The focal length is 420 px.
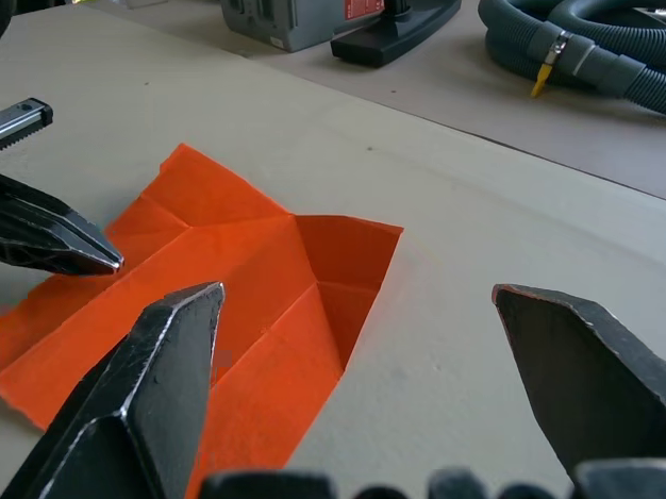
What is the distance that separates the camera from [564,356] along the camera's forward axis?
76 mm

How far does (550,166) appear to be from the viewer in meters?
0.256

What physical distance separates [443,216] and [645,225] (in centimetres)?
10.4

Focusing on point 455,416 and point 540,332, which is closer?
point 540,332

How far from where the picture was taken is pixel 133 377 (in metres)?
0.062

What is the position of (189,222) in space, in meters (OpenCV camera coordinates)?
(-0.074, -0.014, 0.214)

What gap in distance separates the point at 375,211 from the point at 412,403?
11.1 cm

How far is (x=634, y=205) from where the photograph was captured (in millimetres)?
226

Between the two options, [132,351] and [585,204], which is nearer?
[132,351]

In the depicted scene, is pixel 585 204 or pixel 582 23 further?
pixel 582 23

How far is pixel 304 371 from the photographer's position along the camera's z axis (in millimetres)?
166

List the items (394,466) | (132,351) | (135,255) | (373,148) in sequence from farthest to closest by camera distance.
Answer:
(373,148)
(135,255)
(394,466)
(132,351)

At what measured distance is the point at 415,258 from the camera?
205mm

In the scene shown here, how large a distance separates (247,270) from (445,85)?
0.247 meters

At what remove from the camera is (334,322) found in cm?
18.3

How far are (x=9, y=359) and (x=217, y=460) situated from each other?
89 millimetres

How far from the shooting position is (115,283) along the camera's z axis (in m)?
0.182

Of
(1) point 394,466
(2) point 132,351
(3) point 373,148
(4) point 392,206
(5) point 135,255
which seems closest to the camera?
(2) point 132,351

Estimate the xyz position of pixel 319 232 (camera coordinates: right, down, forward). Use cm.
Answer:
(-0.7, -0.9, 20.8)

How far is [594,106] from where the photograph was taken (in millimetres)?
304

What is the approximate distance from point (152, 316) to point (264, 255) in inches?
4.98

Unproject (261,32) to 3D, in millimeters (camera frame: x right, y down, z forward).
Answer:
(-74, -225, 425)

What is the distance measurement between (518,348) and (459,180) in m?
0.172
